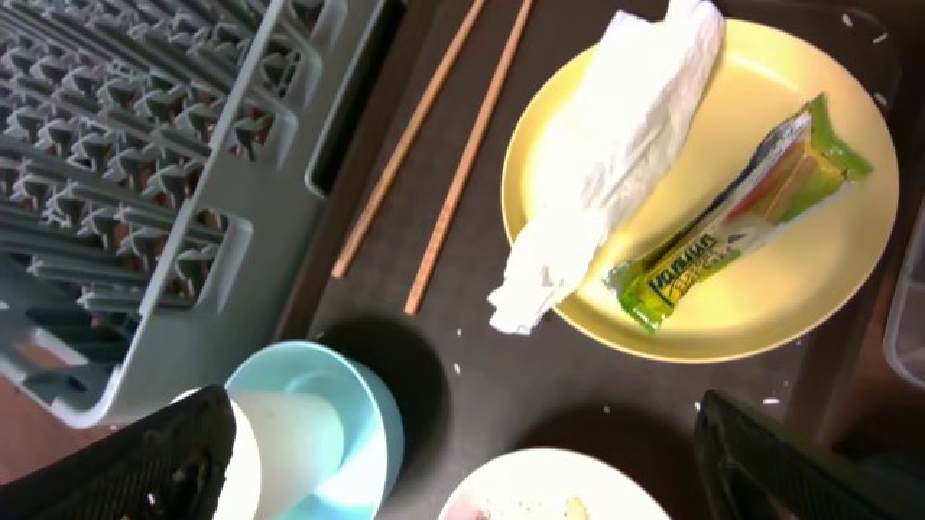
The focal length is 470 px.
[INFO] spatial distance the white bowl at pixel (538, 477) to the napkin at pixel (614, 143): 6.8 inches
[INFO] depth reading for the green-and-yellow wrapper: 9.0 inches
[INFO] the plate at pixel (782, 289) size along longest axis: 6.5 inches
